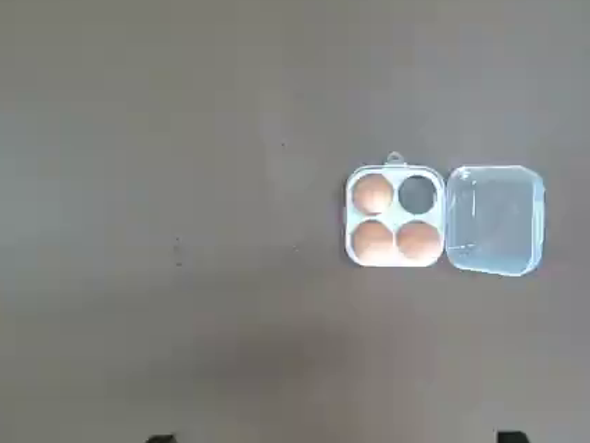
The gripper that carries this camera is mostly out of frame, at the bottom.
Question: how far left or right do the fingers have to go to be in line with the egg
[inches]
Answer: 0.3 inches right

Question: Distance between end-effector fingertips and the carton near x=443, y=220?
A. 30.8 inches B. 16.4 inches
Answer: B

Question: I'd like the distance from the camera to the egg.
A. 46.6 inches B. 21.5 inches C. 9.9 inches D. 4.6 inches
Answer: B

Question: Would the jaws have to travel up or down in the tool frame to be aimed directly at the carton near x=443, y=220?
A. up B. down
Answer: A

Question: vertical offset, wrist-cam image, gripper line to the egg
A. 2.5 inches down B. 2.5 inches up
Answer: B

